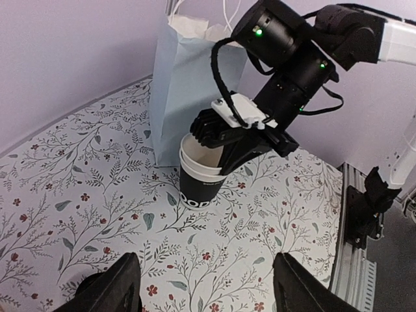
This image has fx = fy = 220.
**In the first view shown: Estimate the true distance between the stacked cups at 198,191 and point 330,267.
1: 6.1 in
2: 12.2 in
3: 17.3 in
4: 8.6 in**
2

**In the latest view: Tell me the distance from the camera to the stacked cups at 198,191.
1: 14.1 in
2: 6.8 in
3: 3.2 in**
1

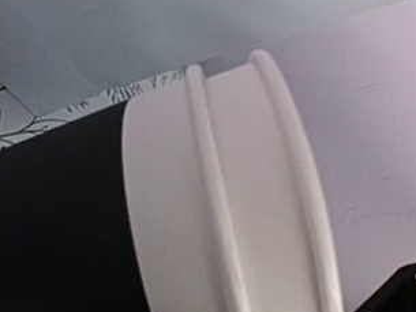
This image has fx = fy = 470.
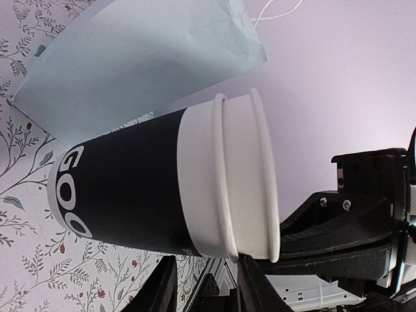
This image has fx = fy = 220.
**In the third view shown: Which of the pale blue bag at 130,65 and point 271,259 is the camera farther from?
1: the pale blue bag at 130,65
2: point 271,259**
1

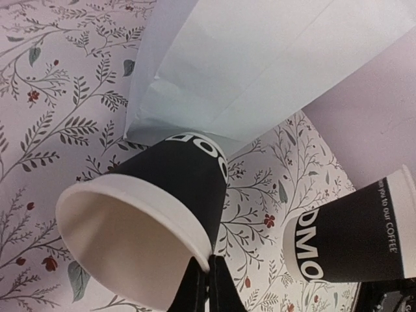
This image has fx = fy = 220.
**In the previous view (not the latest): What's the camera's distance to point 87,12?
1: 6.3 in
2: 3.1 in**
1

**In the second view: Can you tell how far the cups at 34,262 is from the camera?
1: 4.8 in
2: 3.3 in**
2

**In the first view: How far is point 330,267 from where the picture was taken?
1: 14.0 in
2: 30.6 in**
1

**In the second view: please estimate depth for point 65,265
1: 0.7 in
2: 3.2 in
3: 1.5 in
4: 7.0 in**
2

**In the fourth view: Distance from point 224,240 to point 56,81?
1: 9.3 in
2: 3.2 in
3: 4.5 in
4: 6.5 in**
1

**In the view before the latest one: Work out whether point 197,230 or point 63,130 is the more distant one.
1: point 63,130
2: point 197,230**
1

